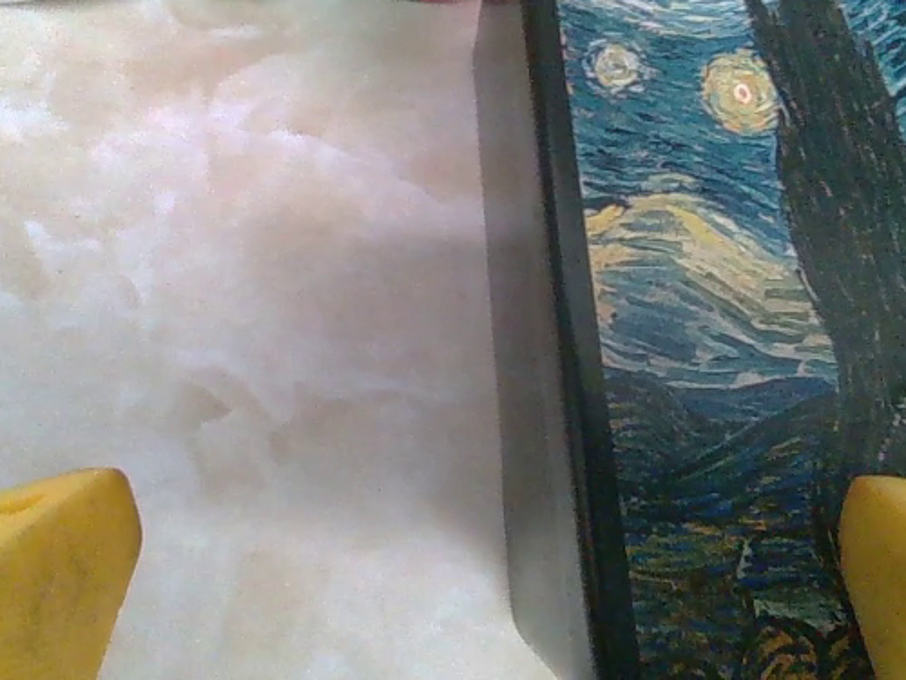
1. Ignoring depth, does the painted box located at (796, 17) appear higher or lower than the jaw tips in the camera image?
Higher
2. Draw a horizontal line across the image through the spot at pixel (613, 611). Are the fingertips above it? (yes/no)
Yes
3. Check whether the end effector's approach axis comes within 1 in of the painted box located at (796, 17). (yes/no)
No
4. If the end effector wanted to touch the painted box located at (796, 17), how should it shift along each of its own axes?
Right 2.1 in; up 2.2 in; forward 2.2 in
